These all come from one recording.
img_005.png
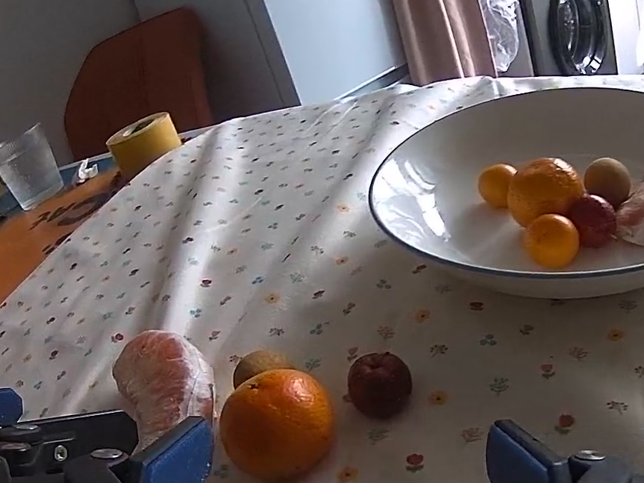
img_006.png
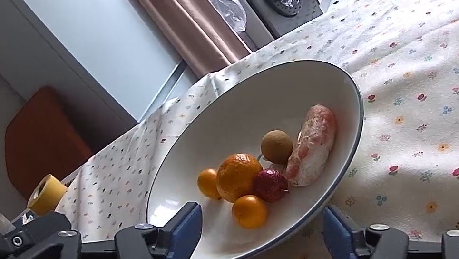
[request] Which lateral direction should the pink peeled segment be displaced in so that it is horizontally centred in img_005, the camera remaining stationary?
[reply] Right.
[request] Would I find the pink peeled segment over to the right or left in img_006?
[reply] Right.
